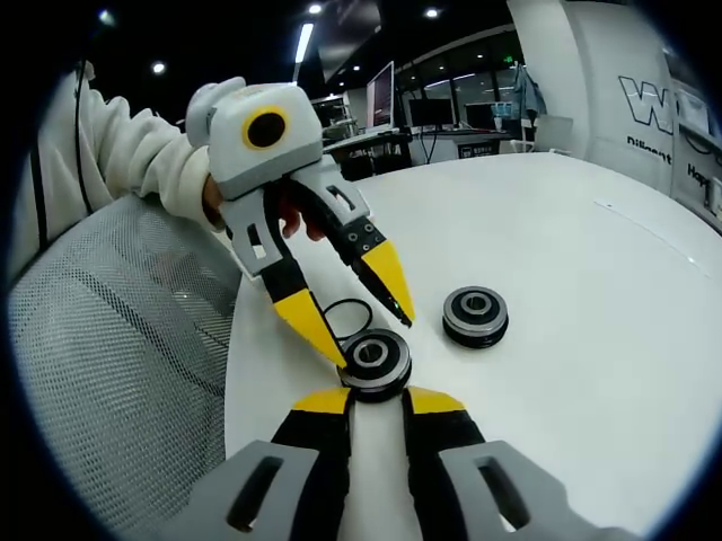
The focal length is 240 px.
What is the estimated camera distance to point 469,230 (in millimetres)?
257

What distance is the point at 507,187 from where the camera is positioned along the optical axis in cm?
37.1

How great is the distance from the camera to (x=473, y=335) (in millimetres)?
127

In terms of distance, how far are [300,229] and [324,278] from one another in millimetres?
174

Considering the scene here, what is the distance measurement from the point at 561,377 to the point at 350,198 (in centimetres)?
17.3

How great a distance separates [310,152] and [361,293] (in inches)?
4.72

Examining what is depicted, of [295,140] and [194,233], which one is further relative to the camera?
[194,233]

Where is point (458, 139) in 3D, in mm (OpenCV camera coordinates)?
(817, -1278, 1836)

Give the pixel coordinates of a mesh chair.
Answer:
(114, 339)

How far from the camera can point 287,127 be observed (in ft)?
0.378

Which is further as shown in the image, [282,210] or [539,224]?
[539,224]

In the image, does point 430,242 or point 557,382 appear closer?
point 557,382

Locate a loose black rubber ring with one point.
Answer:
(348, 315)

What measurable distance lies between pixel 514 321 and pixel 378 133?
71.4 centimetres

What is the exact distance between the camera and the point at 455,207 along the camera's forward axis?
32.0 cm

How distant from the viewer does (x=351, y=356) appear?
128 mm

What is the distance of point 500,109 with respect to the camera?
194.3cm

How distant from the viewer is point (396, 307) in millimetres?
134

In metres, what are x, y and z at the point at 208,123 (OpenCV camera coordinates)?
(-0.101, -0.096, 0.100)
